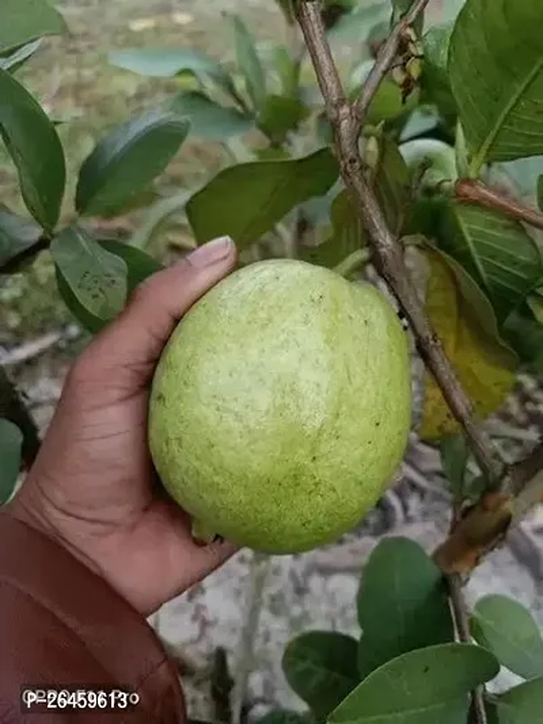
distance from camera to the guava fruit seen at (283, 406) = 23.7in
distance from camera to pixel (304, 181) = 27.4in
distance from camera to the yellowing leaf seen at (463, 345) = 28.0in
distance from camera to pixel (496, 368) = 28.0in
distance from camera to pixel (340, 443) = 24.0in
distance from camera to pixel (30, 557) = 27.0in
